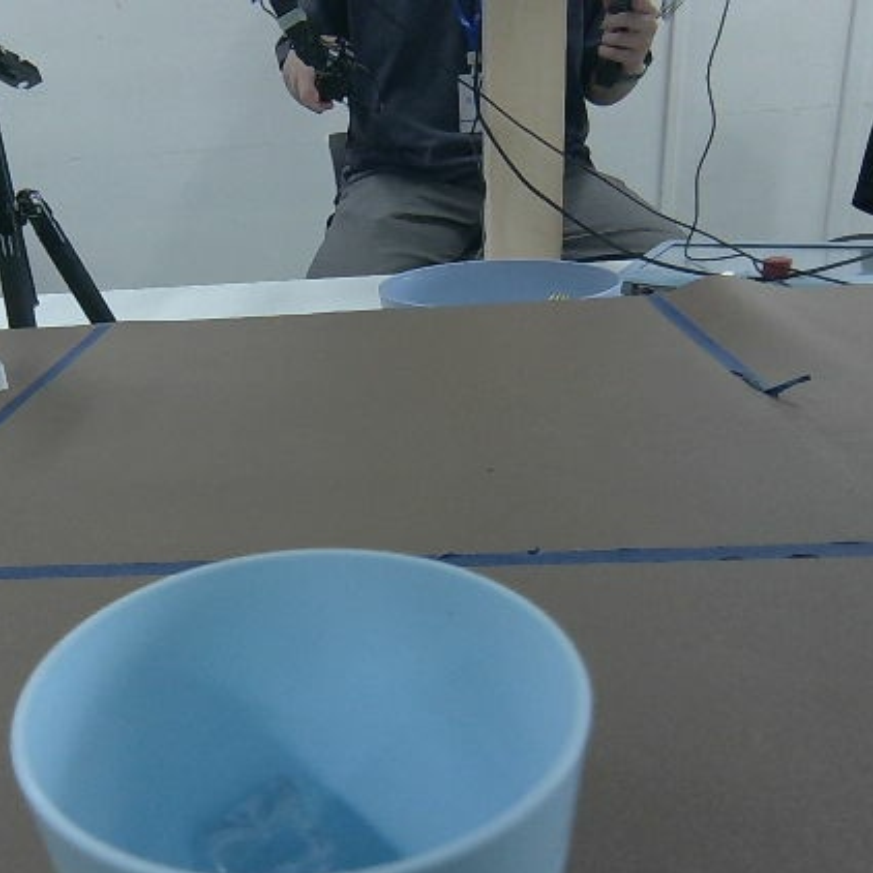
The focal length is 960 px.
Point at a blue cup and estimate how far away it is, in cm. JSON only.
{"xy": [296, 764], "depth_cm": 17.0}
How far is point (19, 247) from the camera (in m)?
0.846
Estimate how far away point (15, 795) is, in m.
0.243
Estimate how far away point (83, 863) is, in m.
0.110
